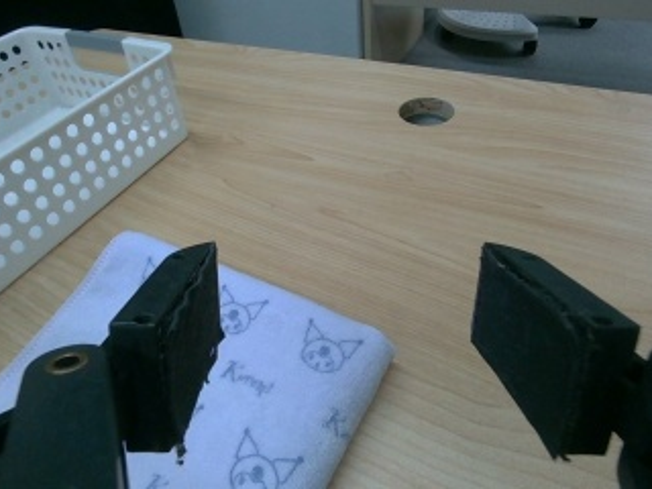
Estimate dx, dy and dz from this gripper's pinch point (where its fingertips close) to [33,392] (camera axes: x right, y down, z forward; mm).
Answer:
(-43, 13, -55)

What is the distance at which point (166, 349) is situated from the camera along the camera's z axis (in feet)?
0.221

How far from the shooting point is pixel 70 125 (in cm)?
29.8

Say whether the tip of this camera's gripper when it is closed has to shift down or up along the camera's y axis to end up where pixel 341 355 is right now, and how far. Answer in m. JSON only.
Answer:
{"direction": "down", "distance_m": 0.046}

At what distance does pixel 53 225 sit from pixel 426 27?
198.1 cm

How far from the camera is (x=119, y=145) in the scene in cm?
34.0

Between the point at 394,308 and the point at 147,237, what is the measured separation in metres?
0.153

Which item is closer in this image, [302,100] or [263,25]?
[302,100]

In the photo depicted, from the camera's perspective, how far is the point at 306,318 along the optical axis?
221 mm

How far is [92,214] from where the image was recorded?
33.9cm

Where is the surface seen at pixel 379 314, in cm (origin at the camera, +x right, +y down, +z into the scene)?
(3.1, 4.0, 25.6)

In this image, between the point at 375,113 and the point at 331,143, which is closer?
the point at 331,143

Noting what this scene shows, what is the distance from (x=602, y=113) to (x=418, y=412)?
0.315 meters

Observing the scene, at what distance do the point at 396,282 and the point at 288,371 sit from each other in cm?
9.7

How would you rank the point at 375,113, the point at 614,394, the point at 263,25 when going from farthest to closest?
the point at 263,25 > the point at 375,113 > the point at 614,394

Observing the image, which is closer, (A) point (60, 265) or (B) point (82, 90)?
(A) point (60, 265)

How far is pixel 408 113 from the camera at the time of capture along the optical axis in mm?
406

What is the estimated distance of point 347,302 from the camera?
0.264 metres

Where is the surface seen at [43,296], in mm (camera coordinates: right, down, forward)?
(-188, 35, 287)

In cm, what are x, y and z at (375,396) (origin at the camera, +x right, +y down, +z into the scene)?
(2.5, 7.6, 22.2)

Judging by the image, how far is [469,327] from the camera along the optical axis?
0.806ft

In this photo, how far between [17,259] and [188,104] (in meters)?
0.234

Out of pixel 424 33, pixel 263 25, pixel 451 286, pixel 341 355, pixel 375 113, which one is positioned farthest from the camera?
pixel 424 33

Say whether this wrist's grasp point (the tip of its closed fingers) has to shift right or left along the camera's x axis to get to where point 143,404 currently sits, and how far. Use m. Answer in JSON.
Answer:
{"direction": "left", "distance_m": 0.033}

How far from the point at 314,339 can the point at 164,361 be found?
0.494ft

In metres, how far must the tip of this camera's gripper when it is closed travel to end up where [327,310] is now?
0.115

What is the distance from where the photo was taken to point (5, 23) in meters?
1.023
